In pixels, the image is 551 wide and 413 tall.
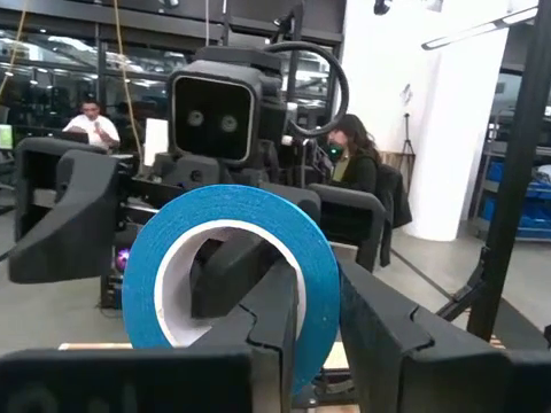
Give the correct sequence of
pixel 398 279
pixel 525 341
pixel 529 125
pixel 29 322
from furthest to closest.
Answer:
pixel 398 279 > pixel 525 341 > pixel 29 322 > pixel 529 125

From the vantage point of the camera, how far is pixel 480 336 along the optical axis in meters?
0.66

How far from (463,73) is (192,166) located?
4764mm

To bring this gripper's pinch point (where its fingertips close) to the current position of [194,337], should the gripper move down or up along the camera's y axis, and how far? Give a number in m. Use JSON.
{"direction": "down", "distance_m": 0.017}

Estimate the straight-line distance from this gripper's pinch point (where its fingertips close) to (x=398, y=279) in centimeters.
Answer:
351.7

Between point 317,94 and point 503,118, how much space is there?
8.152 ft

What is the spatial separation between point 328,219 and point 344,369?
602 millimetres

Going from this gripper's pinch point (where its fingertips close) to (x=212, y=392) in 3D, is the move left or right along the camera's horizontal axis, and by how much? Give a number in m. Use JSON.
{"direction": "left", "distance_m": 0.019}

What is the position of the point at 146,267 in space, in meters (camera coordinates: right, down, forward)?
(-0.034, 0.016, 0.099)

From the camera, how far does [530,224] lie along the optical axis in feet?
15.54

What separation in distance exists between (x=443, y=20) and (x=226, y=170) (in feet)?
16.82

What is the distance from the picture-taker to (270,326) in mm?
66

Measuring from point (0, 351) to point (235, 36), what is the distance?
13.891ft

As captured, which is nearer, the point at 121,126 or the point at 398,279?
the point at 398,279

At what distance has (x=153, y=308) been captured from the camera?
99mm

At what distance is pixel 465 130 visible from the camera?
4.28 metres

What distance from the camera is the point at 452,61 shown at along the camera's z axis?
417.4 centimetres

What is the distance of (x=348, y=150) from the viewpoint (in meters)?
2.41

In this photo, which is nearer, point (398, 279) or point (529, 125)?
point (529, 125)

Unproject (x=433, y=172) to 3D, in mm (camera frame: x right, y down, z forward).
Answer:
(1923, -413, 4472)

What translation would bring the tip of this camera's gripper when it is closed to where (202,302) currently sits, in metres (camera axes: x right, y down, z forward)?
(-0.035, 0.009, 0.004)

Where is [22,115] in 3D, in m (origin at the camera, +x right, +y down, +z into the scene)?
(-2.985, -1.077, 4.439)

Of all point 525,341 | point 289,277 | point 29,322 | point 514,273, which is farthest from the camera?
point 514,273

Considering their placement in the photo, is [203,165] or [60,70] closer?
[203,165]

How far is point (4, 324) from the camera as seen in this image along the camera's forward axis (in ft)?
7.13

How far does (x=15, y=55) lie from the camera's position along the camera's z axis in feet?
14.39

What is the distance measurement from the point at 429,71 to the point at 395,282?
3029 millimetres
